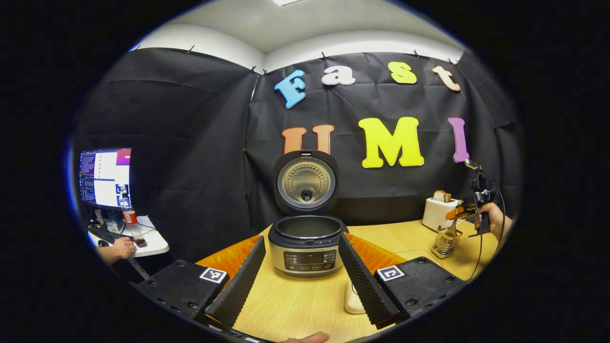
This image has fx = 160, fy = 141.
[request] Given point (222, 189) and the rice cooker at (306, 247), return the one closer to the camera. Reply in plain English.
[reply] Between the rice cooker at (306, 247) and point (222, 189), the nearer to the camera turns out to be the rice cooker at (306, 247).
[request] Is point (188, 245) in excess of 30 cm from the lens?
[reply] Yes
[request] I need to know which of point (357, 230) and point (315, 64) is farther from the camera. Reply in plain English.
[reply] Comparing point (357, 230) with point (315, 64), the object at greater depth is point (315, 64).
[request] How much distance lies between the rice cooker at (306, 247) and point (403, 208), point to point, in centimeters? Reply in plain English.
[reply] The rice cooker at (306, 247) and point (403, 208) sit about 62.5 cm from each other.
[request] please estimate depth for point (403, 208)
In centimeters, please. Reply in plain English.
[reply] From the viewpoint of this photo, point (403, 208) is 64.2 cm away.
